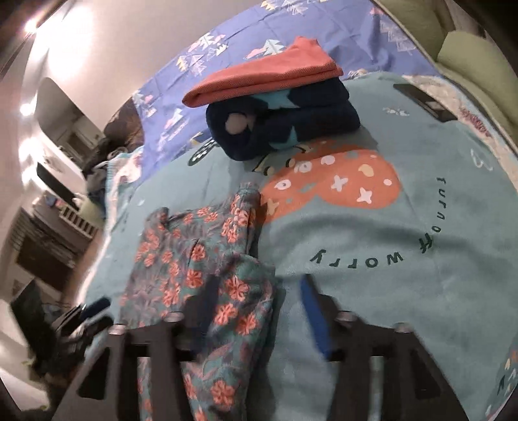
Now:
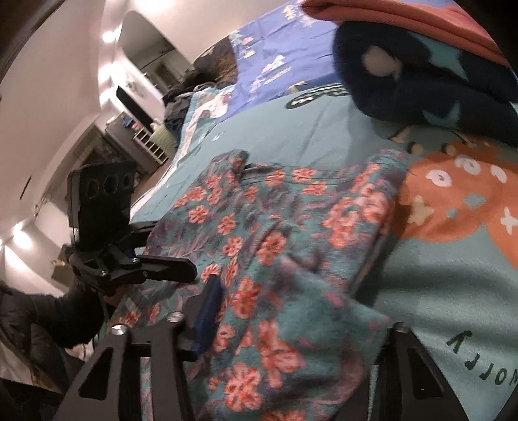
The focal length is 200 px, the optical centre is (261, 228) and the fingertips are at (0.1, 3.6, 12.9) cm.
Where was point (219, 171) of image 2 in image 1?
[153, 226]
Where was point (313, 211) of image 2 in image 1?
[213, 230]
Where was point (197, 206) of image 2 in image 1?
[147, 255]
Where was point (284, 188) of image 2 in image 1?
[194, 222]
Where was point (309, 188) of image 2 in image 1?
[208, 218]
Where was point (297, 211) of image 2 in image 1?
[205, 233]
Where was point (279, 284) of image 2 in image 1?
[209, 266]
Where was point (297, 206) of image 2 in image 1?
[204, 230]
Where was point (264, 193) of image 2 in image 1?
[184, 230]
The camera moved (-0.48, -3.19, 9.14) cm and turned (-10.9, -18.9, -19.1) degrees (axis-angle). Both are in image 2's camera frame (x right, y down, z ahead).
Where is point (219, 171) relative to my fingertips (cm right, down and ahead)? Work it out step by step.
Match in image 1: (153, 226)
Lens distortion: too large to triangulate
Depth by eye ≈ 18.7 cm
Right of the camera ≈ -4.1 cm
Down from the camera ≈ -5.5 cm
From the fingertips = (right, down, depth) - fingertips = (-4.1, -5.5, 18.7) - (0.1, 3.6, 12.9) = (-4.2, -9.1, 5.8) cm
Between the fingers? no
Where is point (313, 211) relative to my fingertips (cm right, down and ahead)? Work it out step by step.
Match in image 1: (213, 230)
Lens distortion: too large to triangulate
Depth by eye ≈ 11.5 cm
Right of the camera = (x - centre x) * depth / focal length = (313 - 261) * 11.5 / 200 = 3.0 cm
Down from the camera = (y - centre y) * depth / focal length = (211 - 228) * 11.5 / 200 = -1.0 cm
From the fingertips = (right, down, depth) - fingertips = (3.0, -1.0, 11.5) - (0.1, 3.6, 12.9) = (2.9, -4.6, -1.4) cm
Between the fingers? no
